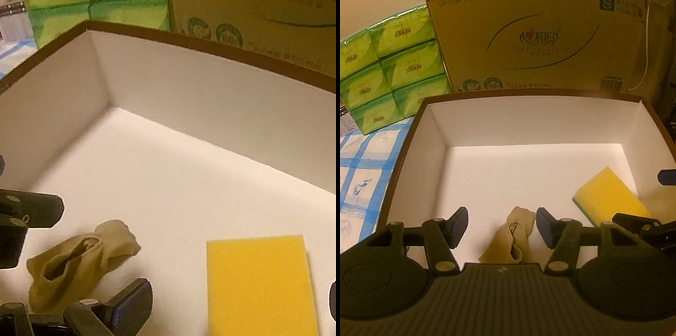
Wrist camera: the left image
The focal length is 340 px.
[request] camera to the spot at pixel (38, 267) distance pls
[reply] 259 millimeters
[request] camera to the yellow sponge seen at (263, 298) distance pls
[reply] 203 millimeters
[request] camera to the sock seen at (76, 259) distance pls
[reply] 263 millimeters
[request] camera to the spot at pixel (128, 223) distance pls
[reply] 303 millimeters
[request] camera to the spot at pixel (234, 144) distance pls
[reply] 324 millimeters
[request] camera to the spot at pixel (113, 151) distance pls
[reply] 364 millimeters
